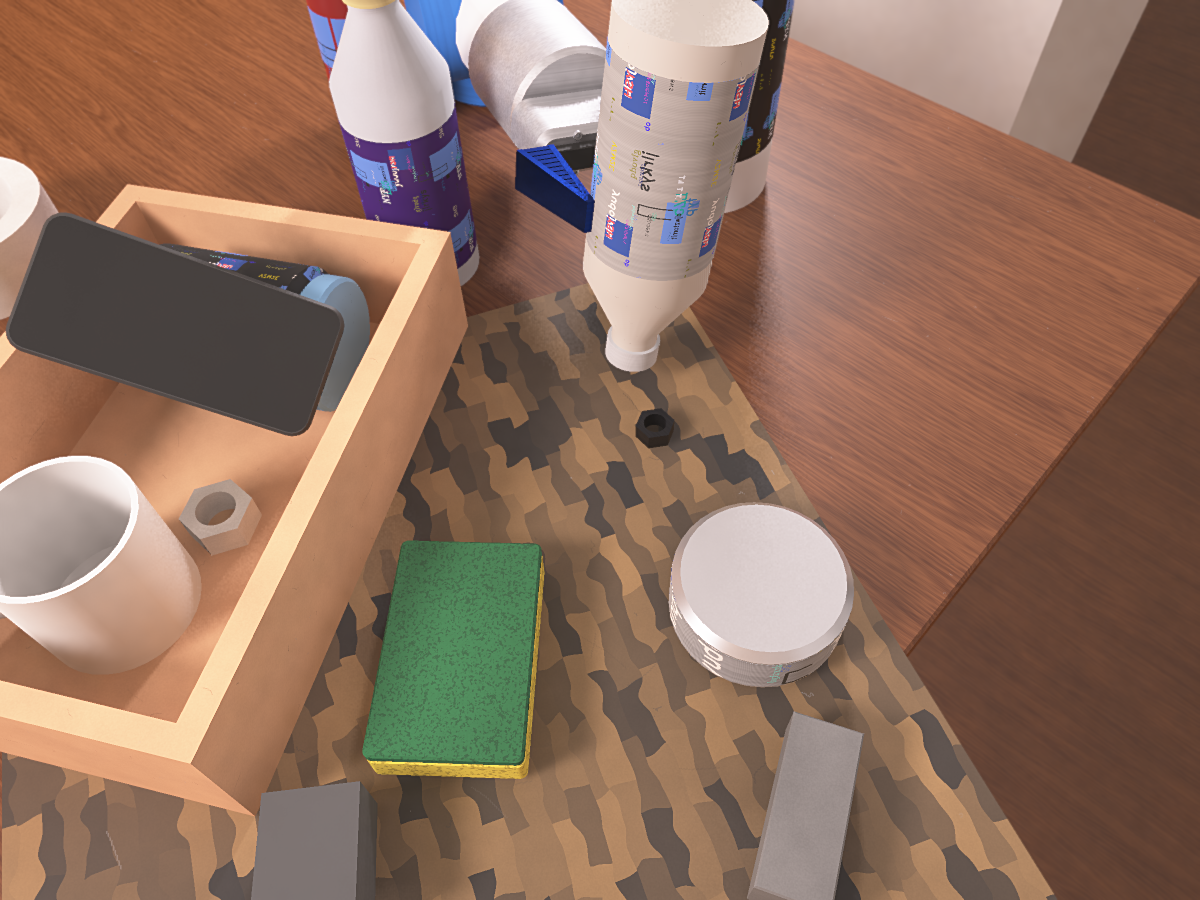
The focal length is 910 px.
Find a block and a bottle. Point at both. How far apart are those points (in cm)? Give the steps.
Block: pixel (807, 812), depth ~ 37.3 cm
Bottle: pixel (665, 159), depth ~ 40.0 cm
Offset across the image ~ 28.0 cm
Depth offset = 40.0 - 37.3 = 2.7 cm
Straight-line distance = sqrt(offset across the image**2 + depth offset**2) = sqrt(28.0**2 + 2.7**2) = 28.1 cm
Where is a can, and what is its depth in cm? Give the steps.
Position in the image: (759, 594)
Edge pixels: (675, 554), (841, 633)
Size in the image = sqrt((841 - 675)**2 + (633 - 554)**2) = 184 px
Physical size ~ 8.3 cm
Depth = focal length * physical size / size in the image = 910 * 8.3 / 184 = 41.0 cm
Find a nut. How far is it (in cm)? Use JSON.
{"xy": [658, 420], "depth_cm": 51.8}
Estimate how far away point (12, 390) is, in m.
0.465
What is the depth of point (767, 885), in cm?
35.7
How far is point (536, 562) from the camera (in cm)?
44.2
